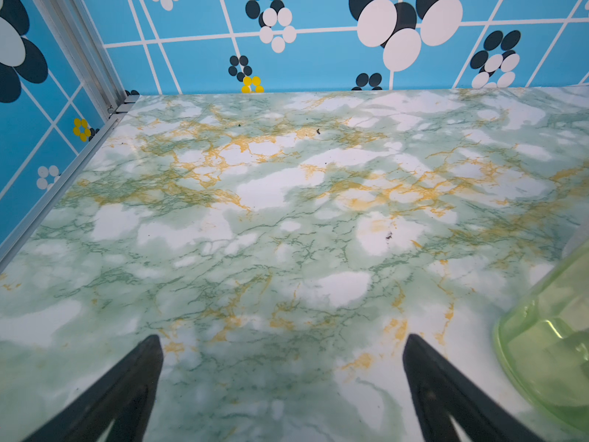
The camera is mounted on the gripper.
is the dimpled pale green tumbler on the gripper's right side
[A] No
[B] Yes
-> [B]
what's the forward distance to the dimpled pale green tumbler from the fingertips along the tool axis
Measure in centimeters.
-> 2.2 centimeters
